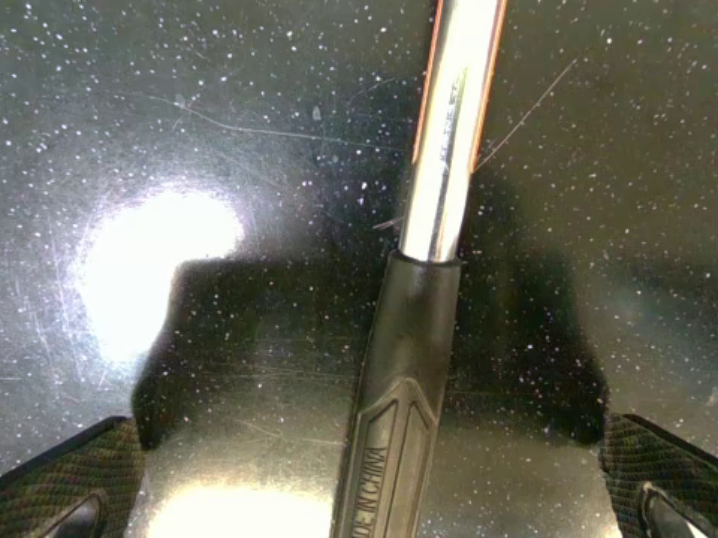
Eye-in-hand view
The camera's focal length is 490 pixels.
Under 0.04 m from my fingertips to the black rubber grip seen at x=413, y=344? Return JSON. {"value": true}
